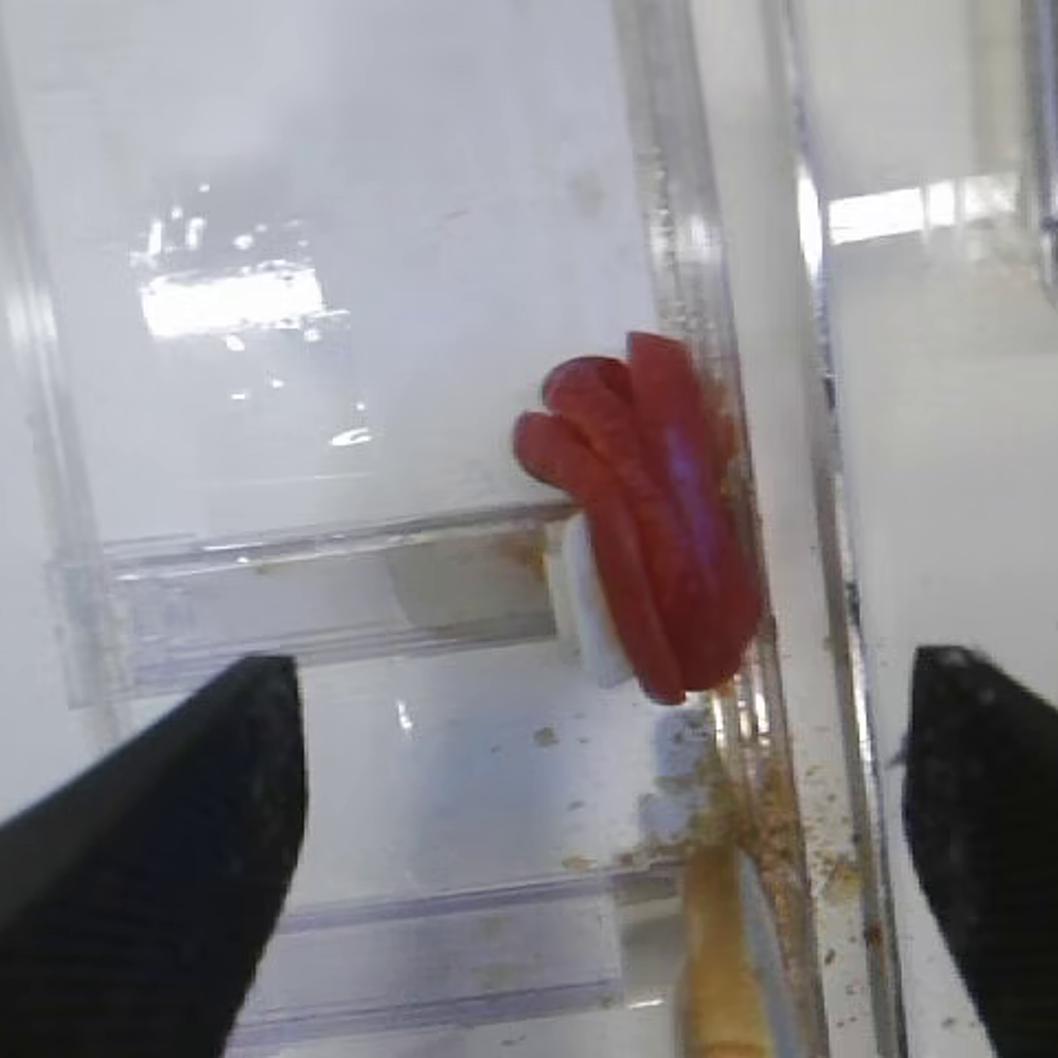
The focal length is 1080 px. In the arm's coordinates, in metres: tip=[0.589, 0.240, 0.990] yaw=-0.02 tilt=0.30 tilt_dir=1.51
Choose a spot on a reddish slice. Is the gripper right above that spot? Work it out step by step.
Reddish slice: pixel (549, 450)
Going straight down, the gripper lands at: (593, 572)
Gap right in the picture: about -0.010 m
Gap up in the picture: about 0.026 m
Picture right, in the arm's axes = (cos(yaw), sin(yaw)) = (cos(-0.02), sin(-0.02)) = (1.000, -0.020)
Picture up, in the arm's axes = (-sin(yaw), cos(yaw)) = (0.020, 1.000)
Move = gap right * picture right + gap up * picture up = -0.010 * (1.000, -0.020) + 0.026 * (0.020, 1.000) = (-0.009, 0.026) m
Goal = tip + move = (0.589, 0.240) + (-0.009, 0.026) = (0.580, 0.266) m
Distance to move = sqrt((-0.009)^2 + 0.026^2) = 0.028 m
Lined up (within 0.02 m)? 0.028 >= 0.02, so no
